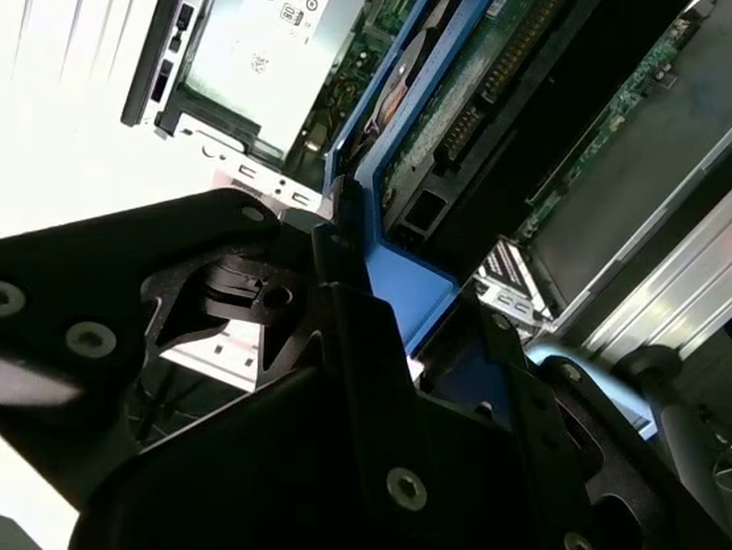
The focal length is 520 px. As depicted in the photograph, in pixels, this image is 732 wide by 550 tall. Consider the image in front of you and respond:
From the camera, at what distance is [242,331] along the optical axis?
60.0 cm

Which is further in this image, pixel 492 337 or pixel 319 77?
pixel 319 77

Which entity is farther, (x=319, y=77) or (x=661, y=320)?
(x=661, y=320)

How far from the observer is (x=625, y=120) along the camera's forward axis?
466 mm

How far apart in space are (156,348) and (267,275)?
0.085ft

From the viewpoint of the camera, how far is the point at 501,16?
12.7cm

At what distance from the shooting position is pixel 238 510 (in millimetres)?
62

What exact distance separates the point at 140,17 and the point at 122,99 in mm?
179

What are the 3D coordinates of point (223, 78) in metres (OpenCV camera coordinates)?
(-0.087, -0.120, 0.315)

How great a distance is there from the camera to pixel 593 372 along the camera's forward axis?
599 millimetres

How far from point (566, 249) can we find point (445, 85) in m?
0.34

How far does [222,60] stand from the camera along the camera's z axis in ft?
1.02

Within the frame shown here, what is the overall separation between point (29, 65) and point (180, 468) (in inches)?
20.91

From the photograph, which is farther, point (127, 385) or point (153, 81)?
point (153, 81)

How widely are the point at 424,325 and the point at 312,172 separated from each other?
0.25m

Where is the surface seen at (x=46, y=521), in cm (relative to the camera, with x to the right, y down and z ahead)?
(-4.0, 3.1, 6.4)

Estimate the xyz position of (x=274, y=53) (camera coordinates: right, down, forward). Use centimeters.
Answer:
(-5.5, -13.2, 30.8)

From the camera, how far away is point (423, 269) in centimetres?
13.2

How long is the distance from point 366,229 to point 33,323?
0.09 meters

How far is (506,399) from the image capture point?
0.10 metres

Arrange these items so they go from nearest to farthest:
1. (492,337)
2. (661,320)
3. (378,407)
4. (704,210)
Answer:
(378,407), (492,337), (704,210), (661,320)

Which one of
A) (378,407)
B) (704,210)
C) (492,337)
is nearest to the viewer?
(378,407)

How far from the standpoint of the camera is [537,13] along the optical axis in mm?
113
